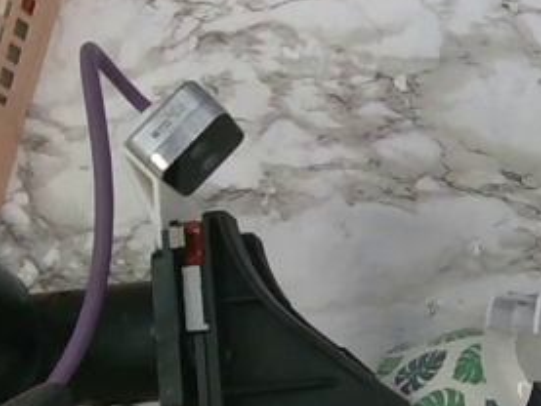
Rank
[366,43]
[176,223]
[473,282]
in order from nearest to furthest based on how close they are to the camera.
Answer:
1. [176,223]
2. [473,282]
3. [366,43]

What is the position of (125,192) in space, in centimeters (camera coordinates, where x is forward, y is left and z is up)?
(58.0, 10.5, 0.6)

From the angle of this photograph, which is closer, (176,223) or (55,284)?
(176,223)

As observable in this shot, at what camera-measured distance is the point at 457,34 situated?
501mm

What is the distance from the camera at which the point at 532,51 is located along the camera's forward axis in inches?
18.71

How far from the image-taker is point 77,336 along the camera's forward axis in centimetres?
32.6

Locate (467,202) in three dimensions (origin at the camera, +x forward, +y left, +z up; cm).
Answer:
(46.4, -12.0, 0.0)

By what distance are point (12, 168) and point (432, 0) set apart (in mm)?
350

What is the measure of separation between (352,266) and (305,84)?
0.443 feet

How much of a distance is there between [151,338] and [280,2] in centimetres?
31.7

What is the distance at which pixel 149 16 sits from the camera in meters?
0.620

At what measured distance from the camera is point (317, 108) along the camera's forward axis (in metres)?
0.530

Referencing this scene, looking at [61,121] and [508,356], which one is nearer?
[508,356]

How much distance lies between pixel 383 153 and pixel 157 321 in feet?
0.744

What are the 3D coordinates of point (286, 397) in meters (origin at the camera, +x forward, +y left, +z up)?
(0.320, -0.007, -0.082)

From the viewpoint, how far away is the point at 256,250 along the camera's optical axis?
373mm

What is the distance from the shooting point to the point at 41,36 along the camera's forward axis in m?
0.653

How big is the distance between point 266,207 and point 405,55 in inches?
5.32

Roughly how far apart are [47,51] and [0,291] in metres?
0.389

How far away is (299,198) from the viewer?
1.689ft

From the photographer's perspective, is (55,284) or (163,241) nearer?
(163,241)

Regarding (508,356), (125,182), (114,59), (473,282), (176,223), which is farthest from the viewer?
(114,59)

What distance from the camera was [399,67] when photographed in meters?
0.512
